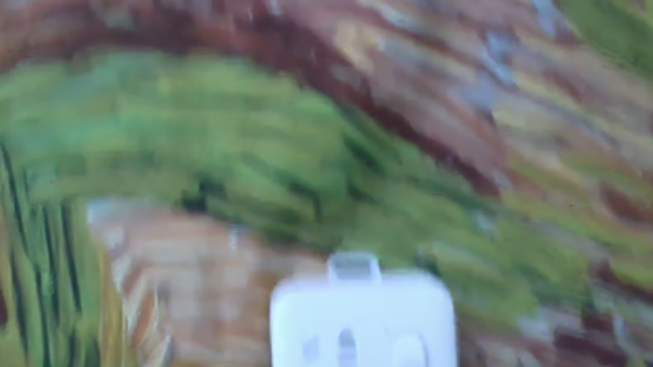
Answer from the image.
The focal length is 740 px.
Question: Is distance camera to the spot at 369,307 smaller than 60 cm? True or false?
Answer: True

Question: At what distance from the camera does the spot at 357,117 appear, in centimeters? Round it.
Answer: About 32 cm

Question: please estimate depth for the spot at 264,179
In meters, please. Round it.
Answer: About 0.32 m

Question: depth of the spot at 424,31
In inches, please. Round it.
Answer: About 13 in

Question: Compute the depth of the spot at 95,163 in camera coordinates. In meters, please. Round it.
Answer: About 0.32 m

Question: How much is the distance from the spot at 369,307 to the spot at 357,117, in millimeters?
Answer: About 83 mm

